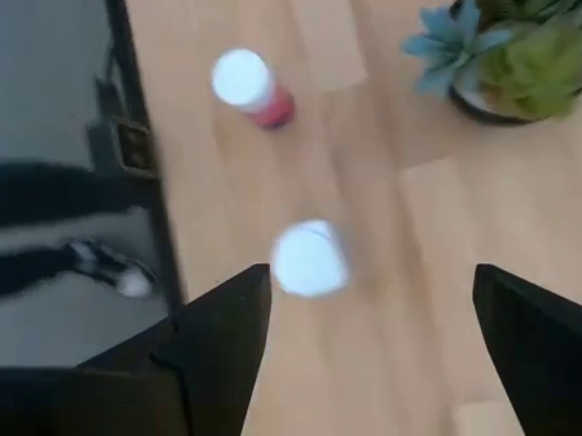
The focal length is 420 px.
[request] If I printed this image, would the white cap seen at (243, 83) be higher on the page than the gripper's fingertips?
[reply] yes
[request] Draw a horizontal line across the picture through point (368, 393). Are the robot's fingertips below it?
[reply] no
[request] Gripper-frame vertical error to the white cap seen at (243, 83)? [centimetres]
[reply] 3.7 up
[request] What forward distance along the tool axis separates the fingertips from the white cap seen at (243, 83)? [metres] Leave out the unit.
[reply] 0.193
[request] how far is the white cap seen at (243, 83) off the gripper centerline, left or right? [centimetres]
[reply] 7.5 left
